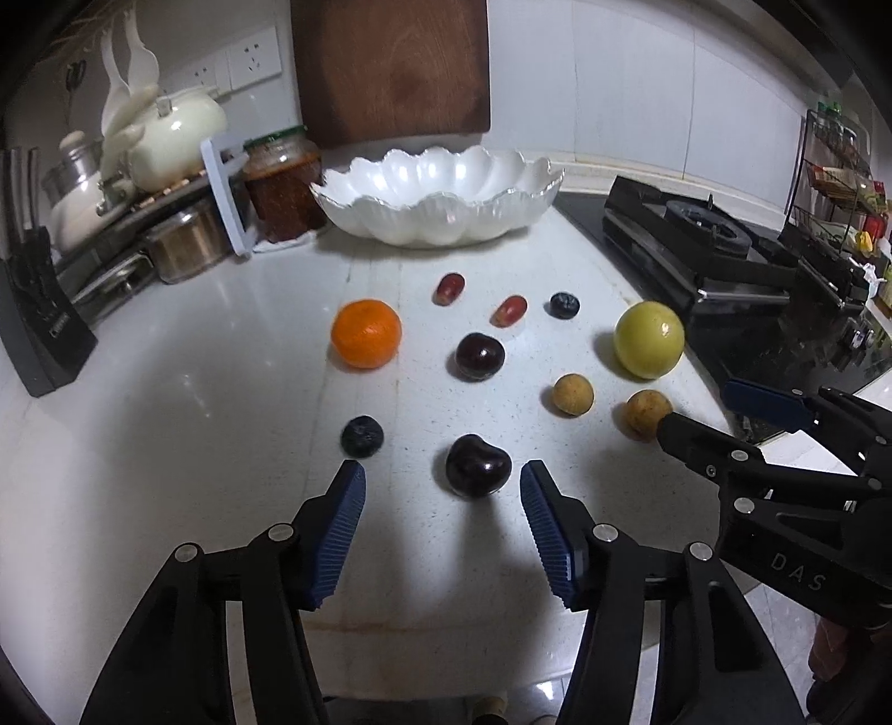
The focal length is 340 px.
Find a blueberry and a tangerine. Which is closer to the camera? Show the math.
Blueberry: at (363, 436), depth ~ 16.8 cm
Tangerine: at (367, 342), depth ~ 19.6 cm
Depths: 16.8 < 19.6
Answer: blueberry
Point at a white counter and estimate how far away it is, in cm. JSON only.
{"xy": [168, 446], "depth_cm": 18.0}
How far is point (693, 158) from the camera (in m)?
0.429
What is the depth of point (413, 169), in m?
0.434
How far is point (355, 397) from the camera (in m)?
0.202
